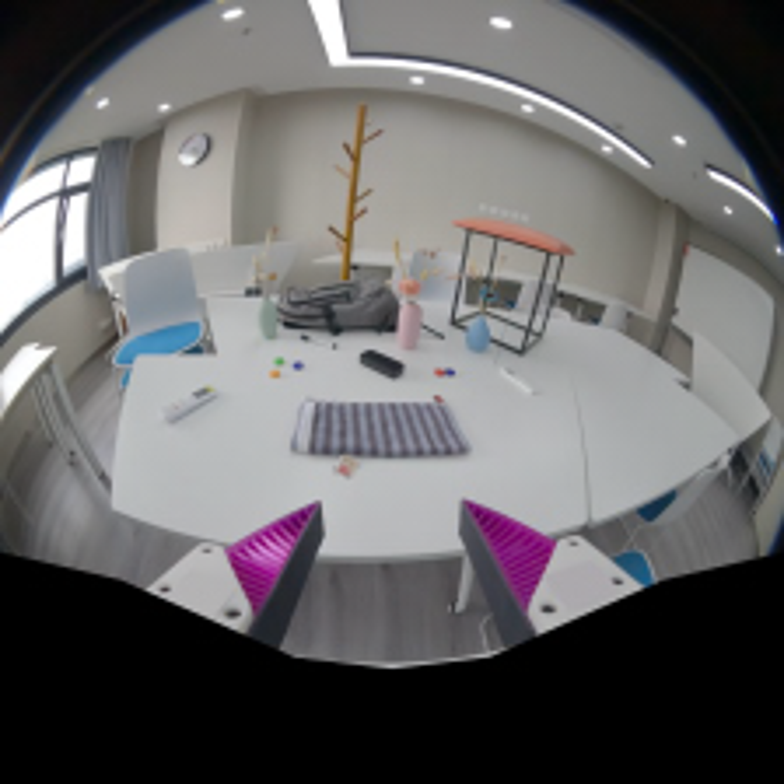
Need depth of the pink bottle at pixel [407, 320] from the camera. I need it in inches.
About 38.0 in.
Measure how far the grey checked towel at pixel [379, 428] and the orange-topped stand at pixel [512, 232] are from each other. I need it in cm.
Close to 80.1 cm.
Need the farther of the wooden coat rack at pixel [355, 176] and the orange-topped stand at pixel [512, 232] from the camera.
The wooden coat rack, I'd say.
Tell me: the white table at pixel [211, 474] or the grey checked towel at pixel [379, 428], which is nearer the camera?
I'd say the white table.
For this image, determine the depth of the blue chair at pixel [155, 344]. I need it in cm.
About 99.8 cm from the camera.
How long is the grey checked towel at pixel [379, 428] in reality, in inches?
I'd guess 13.8 in.
